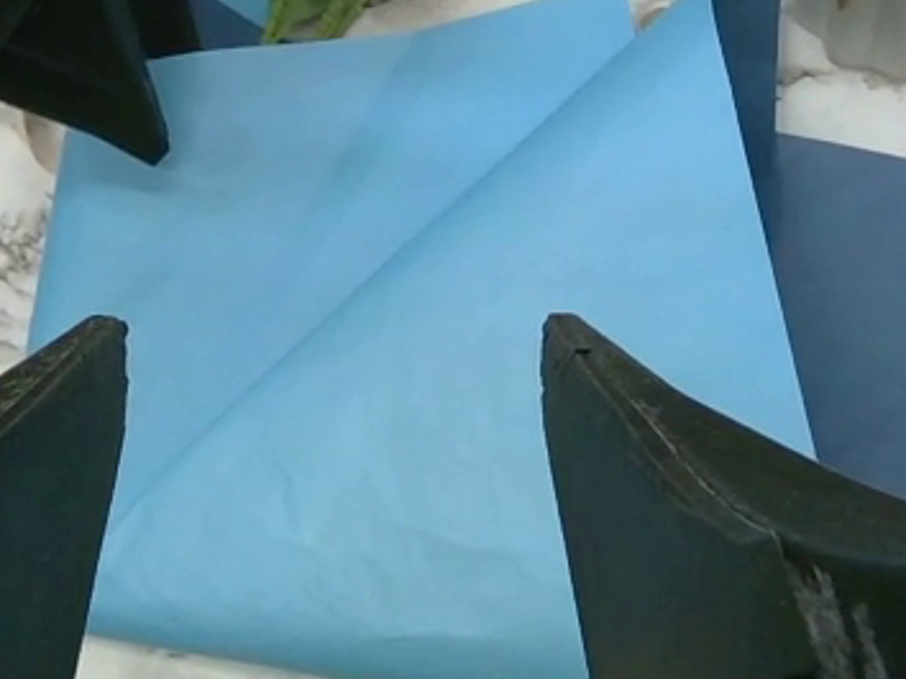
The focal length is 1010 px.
The distance separating the blue wrapping paper sheet at <367, 221> from the fingertips is 28.9cm.
